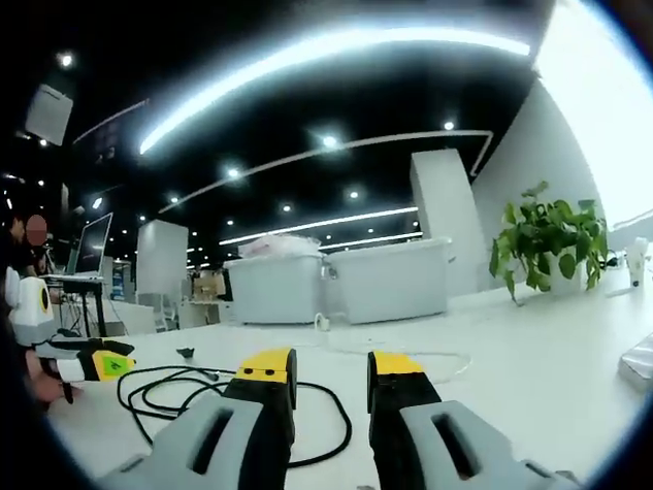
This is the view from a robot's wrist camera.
Compare the depth of the point at (x=193, y=202) and the point at (x=326, y=126). Which is farther?
the point at (x=193, y=202)
Tell me how far into the scene the point at (x=354, y=67) sits, measured from the camera. (Unit: m) No need to be exact.
1.7 m
So which is further, the point at (x=346, y=104) or the point at (x=350, y=341)?
the point at (x=346, y=104)
Tell me how far it is between the point at (x=346, y=104) and the point at (x=271, y=106). (Unit: m) No need to be exact.
0.9 m
Camera distance of the point at (x=271, y=106) in m? No need to be exact.
2.2 m
How far is the point at (x=354, y=67) away from the point at (x=193, y=202) in m? No need to be exact.
4.2 m
Let me check the distance from the point at (x=234, y=251) to the point at (x=350, y=341). (Unit: m) No need to be exact.
5.8 m
